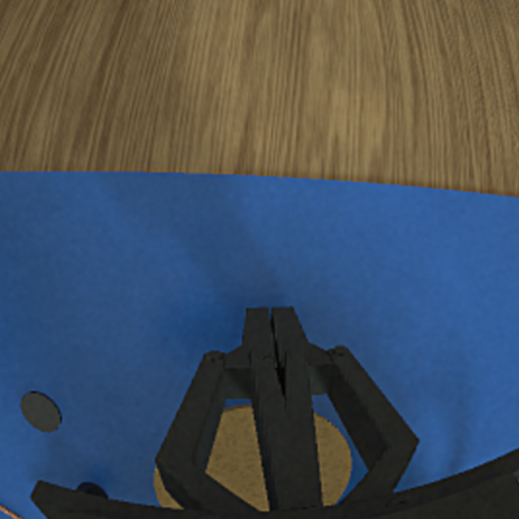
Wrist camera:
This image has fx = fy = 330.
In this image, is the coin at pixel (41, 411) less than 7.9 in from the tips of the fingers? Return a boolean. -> True
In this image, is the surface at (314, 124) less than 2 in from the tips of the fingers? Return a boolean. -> False
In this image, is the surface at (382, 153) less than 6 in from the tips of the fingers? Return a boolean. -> True
